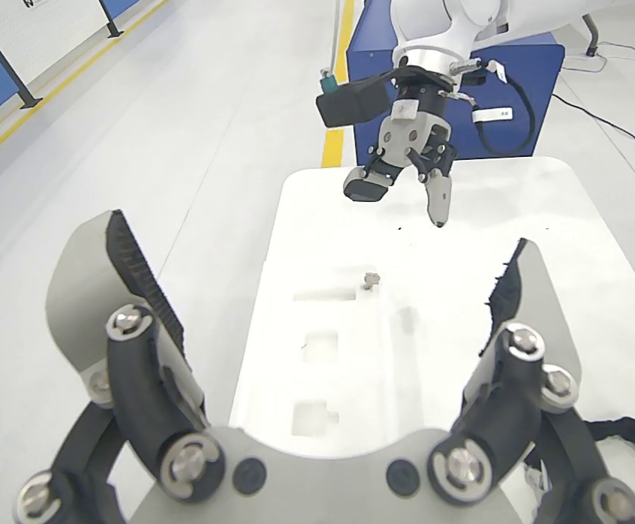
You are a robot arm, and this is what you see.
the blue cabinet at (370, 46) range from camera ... 26.8 in
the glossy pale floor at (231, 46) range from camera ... 113.4 in
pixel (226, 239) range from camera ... 61.1 in
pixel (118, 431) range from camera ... 3.4 in
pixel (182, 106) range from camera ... 92.8 in
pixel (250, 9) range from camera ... 135.5 in
